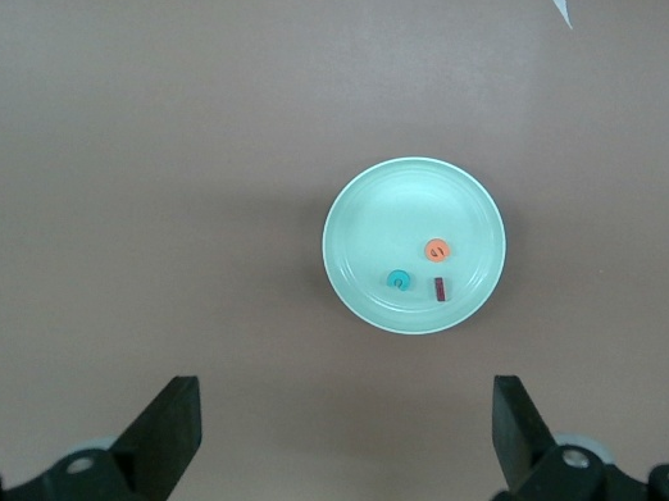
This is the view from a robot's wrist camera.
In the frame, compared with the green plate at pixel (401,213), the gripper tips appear lower.
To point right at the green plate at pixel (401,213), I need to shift 34 mm right and 13 mm up.
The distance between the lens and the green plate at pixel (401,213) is 549 mm.
